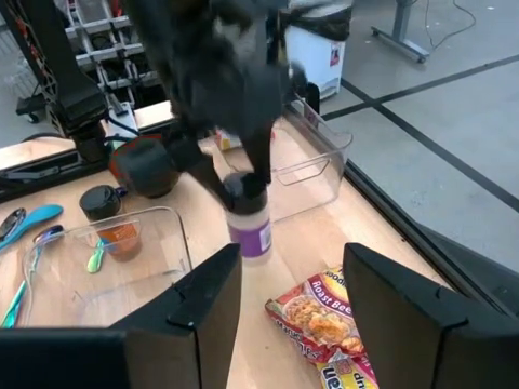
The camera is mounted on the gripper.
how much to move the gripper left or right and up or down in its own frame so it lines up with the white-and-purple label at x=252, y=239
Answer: Left by 0.017 m, down by 0.112 m.
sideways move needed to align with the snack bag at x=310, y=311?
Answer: Right by 0.042 m.
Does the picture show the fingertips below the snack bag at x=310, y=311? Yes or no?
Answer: No.
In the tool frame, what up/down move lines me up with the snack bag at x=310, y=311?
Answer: Down by 0.176 m.
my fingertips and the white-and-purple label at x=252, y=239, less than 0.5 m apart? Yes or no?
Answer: Yes.
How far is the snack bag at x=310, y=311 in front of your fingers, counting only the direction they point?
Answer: Roughly 0.192 m.
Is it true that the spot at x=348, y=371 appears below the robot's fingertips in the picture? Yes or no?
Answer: Yes.
